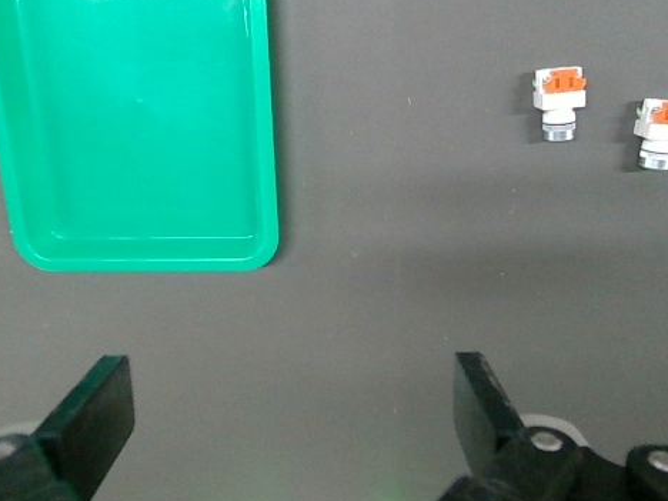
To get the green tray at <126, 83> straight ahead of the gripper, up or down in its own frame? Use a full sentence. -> To aim directly at the green tray at <126, 83>, the end effector must shift, in its own frame, up.
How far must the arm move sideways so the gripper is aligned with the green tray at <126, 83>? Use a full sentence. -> I need to move sideways to line up with the green tray at <126, 83>, and the move is 0.18 meters left.
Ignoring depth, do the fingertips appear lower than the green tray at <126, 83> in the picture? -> Yes.
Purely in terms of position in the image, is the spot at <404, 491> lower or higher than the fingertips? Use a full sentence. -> In the image, the spot at <404, 491> appears lower than the fingertips.
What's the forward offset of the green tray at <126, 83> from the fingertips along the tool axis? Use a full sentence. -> To be level with the green tray at <126, 83>, the gripper must still advance 0.37 meters.
